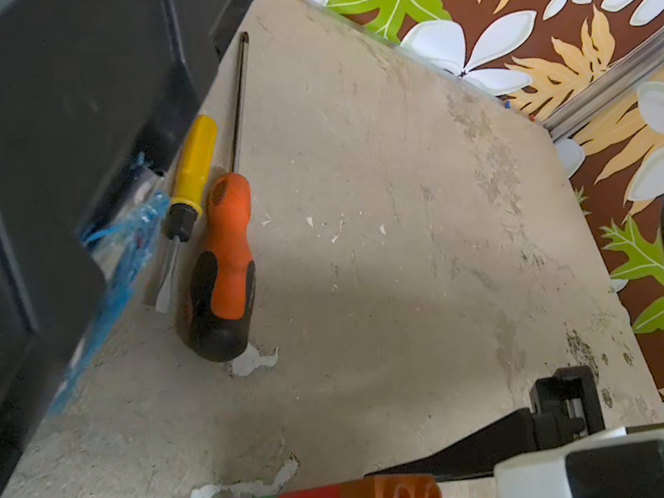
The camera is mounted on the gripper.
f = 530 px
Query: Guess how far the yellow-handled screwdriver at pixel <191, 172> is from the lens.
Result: The depth is 32.1 cm.
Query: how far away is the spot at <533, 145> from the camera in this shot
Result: Its depth is about 70.8 cm.
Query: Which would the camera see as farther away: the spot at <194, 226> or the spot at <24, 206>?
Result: It would be the spot at <194, 226>.
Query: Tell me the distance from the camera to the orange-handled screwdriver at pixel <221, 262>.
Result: Approximately 28.8 cm.
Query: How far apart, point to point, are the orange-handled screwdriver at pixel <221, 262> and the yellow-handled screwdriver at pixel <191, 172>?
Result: 6.3 cm
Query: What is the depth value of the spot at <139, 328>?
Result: Roughly 28.1 cm.
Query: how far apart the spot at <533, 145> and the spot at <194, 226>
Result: Straight line: 54.6 cm.
